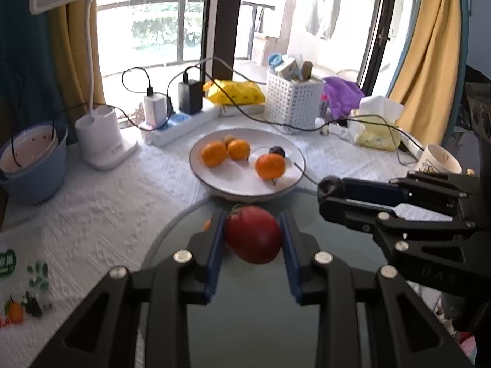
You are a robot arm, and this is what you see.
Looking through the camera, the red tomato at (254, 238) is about 10.0 centimeters away.
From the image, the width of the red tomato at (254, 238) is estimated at 3.3 centimeters.
